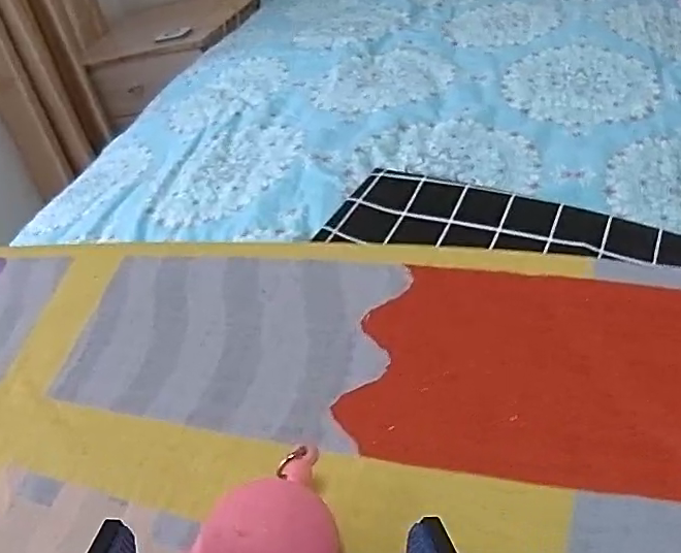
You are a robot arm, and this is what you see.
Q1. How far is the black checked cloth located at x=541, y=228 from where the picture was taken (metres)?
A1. 0.576 m

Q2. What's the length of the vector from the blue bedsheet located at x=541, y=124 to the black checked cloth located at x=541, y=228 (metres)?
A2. 0.223 m

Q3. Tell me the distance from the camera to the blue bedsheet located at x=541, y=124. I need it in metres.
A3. 0.738 m

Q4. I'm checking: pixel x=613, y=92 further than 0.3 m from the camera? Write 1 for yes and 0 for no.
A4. 1

